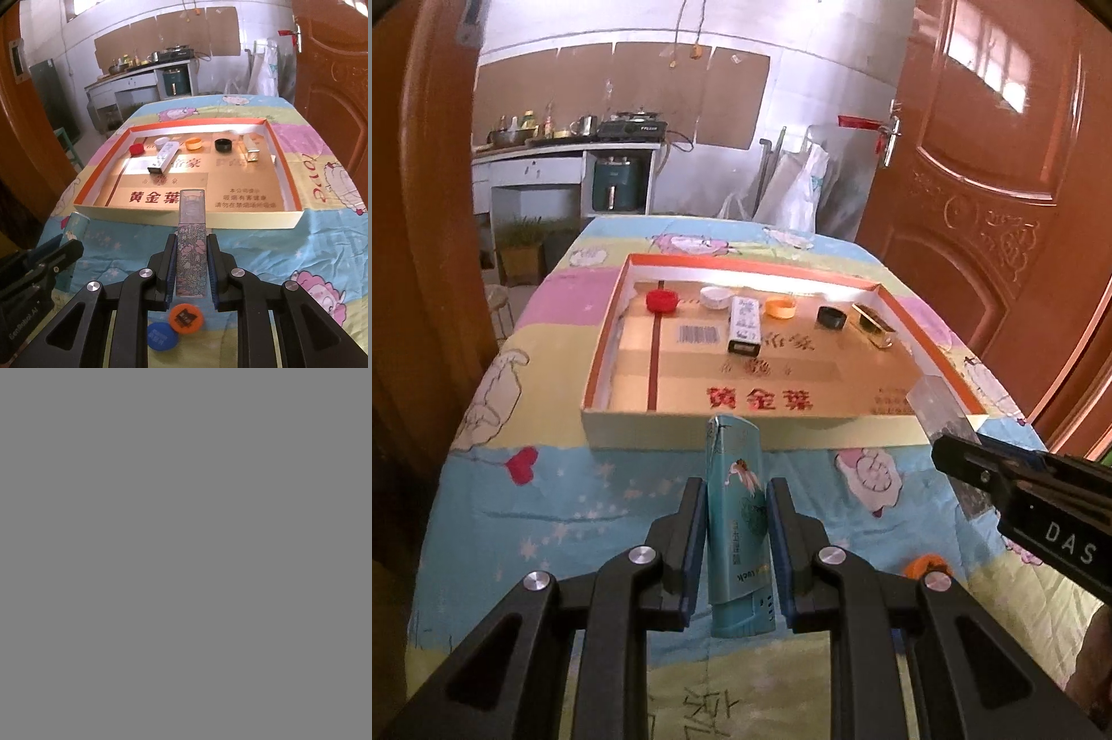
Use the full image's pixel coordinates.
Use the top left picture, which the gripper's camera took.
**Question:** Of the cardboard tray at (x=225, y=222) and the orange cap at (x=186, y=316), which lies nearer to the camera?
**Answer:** The orange cap.

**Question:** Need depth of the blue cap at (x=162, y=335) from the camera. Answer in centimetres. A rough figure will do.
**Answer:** 11 centimetres.

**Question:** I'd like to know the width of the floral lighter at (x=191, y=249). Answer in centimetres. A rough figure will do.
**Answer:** 2 centimetres.

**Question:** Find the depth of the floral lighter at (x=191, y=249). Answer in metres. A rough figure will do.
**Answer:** 0.11 metres.

